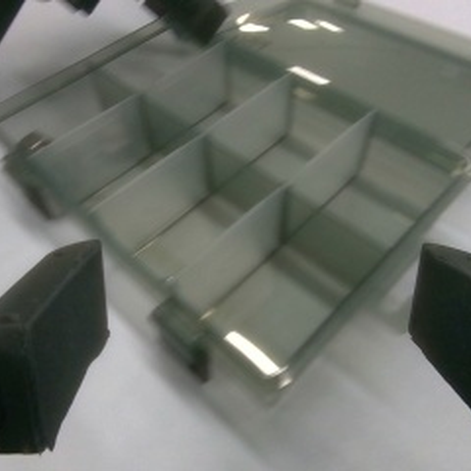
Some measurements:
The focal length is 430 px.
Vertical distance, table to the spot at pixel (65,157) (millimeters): 32
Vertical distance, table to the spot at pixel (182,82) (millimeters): 33
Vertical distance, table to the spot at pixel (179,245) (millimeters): 0
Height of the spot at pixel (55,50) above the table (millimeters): 0
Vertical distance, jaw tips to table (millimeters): 76
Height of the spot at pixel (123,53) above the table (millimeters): 34
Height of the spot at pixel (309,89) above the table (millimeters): 37
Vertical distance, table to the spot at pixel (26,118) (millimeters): 28
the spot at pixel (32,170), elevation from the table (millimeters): 35
